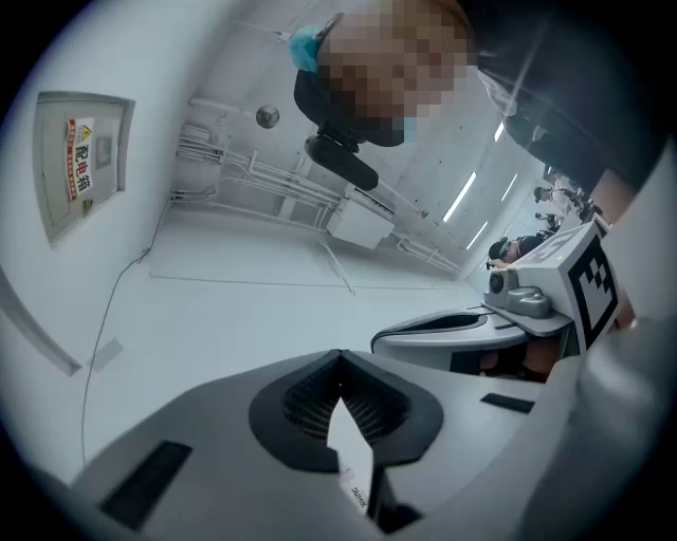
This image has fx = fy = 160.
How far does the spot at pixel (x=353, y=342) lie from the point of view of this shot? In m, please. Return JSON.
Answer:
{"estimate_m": 1.11}
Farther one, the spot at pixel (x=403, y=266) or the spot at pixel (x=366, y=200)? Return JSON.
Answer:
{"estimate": "spot at pixel (x=403, y=266)"}
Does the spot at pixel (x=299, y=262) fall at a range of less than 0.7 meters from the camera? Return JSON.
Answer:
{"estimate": false}
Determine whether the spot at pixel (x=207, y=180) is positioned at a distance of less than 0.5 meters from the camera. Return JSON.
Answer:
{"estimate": false}
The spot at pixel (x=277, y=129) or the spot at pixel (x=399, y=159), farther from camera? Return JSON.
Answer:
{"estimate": "spot at pixel (x=399, y=159)"}
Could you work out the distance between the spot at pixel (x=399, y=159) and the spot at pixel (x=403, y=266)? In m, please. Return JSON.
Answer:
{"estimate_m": 2.05}
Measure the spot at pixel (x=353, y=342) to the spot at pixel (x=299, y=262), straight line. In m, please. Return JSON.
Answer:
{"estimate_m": 0.93}
